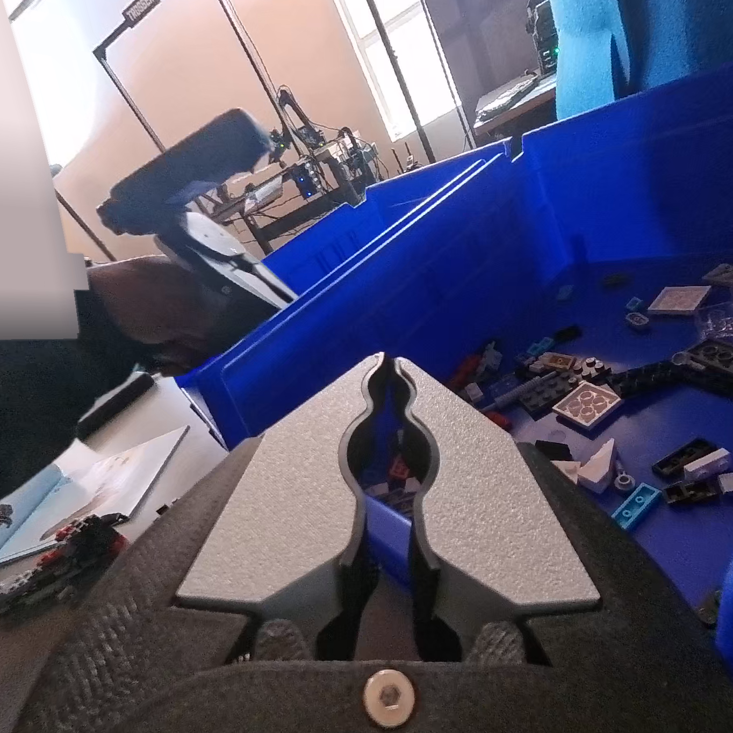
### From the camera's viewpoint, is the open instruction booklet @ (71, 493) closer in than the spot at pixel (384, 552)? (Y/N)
N

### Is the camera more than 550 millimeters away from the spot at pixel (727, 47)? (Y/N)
N

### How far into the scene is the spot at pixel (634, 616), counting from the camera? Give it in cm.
5.9 centimeters

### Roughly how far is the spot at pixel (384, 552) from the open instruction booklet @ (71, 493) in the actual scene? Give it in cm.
47.0 centimeters

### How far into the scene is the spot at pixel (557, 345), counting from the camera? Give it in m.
0.270 meters

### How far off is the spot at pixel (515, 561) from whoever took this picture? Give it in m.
0.067 meters

